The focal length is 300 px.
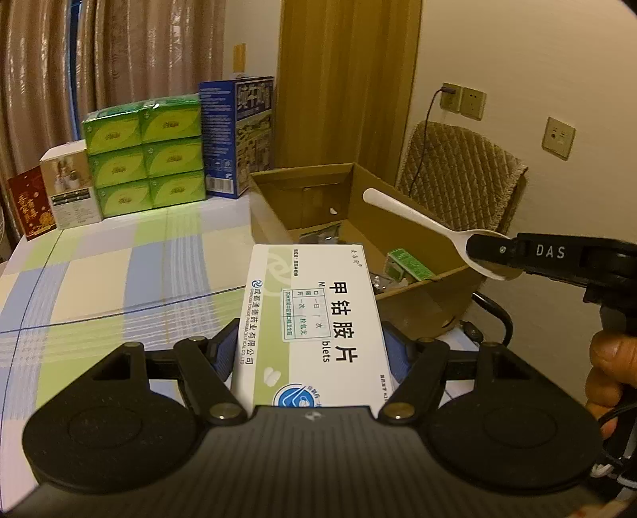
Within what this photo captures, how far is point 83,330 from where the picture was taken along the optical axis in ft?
1.093

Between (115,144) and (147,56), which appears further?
(147,56)

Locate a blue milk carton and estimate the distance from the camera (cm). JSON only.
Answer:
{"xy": [239, 136], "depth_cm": 61.0}

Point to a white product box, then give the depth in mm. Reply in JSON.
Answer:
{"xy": [72, 187], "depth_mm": 488}

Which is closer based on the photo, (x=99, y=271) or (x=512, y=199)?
(x=99, y=271)

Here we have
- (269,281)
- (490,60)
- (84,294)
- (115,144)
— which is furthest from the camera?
(490,60)

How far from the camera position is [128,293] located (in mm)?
408

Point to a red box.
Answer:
[30,205]

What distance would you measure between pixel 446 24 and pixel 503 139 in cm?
43.1

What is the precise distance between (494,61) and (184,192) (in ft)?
2.981

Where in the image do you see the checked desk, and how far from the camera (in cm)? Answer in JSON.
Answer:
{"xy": [120, 271], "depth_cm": 44.5}

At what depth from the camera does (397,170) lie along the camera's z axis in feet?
3.566

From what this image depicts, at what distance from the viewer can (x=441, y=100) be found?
81.6 cm

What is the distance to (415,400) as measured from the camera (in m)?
0.064

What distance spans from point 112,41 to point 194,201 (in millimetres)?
1184

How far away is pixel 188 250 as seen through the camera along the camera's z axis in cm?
51.0

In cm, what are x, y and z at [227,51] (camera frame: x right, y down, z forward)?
(-40.3, -94.2, 111.5)

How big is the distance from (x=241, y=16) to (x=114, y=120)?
0.779 metres

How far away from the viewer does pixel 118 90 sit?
1076mm

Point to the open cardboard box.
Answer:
(402, 223)

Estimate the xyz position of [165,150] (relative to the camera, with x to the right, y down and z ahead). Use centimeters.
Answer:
(-31.8, -22.2, 55.4)

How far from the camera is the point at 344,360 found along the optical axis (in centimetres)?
11.9
